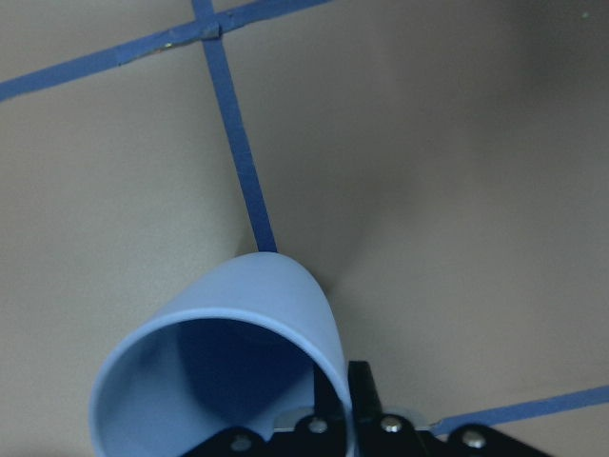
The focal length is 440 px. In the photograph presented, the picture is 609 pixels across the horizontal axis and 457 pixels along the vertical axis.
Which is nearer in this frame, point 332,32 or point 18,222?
point 332,32

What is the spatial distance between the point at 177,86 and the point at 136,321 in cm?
13.1

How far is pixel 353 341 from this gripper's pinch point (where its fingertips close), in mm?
83

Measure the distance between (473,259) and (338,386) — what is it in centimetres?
13.2

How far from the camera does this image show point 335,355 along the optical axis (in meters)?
0.138

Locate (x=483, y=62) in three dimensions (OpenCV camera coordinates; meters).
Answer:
(0.085, -0.081, 0.213)

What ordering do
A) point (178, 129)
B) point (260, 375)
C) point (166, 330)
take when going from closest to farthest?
point (166, 330)
point (260, 375)
point (178, 129)

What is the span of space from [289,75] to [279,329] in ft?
0.465

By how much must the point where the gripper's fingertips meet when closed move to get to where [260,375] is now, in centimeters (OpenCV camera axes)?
(-3.4, 1.1, 4.6)

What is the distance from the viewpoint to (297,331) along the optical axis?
0.126 metres

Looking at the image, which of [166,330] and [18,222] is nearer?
[166,330]

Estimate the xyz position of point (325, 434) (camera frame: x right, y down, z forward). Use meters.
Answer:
(0.005, 0.051, 0.109)

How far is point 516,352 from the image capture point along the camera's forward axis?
0.236 meters

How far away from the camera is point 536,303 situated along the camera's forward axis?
23.1 cm

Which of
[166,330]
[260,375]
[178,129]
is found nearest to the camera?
[166,330]

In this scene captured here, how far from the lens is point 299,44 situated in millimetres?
217

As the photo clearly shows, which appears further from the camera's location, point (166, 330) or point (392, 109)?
point (392, 109)

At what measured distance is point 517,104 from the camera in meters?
0.215

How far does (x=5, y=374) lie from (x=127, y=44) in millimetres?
204

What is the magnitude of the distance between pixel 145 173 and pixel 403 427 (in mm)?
183

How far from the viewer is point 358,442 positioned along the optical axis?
0.110 m

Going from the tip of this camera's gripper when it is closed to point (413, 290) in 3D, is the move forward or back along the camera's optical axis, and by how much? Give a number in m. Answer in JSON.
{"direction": "forward", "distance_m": 0.074}

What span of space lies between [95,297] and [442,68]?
8.70 inches

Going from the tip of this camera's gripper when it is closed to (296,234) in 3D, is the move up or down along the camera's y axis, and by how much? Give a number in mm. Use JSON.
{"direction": "up", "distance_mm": 55}

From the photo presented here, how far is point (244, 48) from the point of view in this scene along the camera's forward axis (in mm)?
219

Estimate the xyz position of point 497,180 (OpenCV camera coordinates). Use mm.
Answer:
(95, -25, 222)

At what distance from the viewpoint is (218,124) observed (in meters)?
0.227
